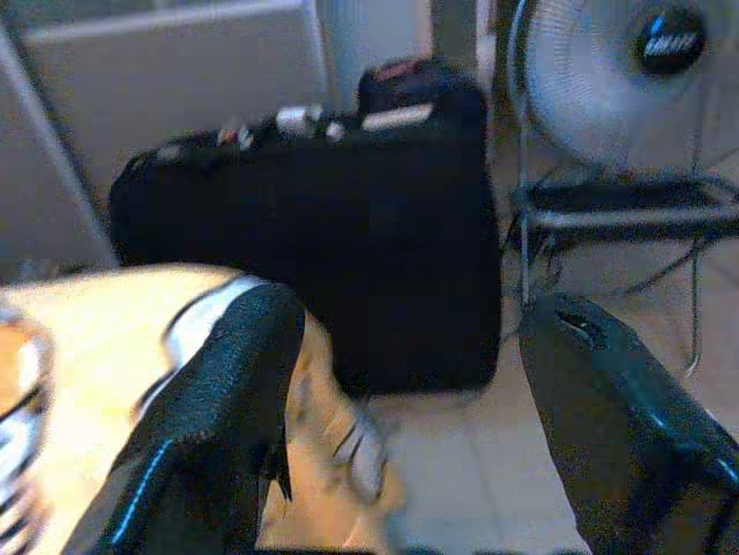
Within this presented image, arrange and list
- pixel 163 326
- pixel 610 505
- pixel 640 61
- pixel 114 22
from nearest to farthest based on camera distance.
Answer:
1. pixel 610 505
2. pixel 163 326
3. pixel 640 61
4. pixel 114 22

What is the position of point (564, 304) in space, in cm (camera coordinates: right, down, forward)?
(3.6, 0.5, 8.8)

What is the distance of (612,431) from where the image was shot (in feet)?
0.224

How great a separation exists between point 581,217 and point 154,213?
30.06 inches

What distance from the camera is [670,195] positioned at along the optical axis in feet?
2.820

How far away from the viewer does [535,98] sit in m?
0.796

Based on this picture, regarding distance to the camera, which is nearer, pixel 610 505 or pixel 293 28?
pixel 610 505

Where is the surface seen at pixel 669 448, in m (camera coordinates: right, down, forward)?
(0.037, 0.022, 0.059)

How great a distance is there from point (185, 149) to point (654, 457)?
36.68 inches

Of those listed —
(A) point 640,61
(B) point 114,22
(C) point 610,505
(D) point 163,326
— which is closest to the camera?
(C) point 610,505

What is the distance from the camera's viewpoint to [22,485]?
0.287 metres

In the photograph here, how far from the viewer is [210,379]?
0.220ft

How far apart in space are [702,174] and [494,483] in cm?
71.3

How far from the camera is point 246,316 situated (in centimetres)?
8.3

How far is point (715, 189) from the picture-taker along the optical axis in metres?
0.878

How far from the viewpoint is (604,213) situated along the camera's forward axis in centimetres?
82.7

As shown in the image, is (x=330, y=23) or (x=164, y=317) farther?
(x=330, y=23)

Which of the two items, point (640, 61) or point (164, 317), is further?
point (640, 61)

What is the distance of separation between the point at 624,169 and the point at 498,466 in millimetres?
589

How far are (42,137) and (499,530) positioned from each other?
123.2 centimetres

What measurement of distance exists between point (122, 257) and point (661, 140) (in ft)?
3.247

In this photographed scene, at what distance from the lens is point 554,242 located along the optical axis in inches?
33.78

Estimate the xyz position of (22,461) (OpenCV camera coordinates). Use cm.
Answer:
(-22.4, 11.8, 30.0)
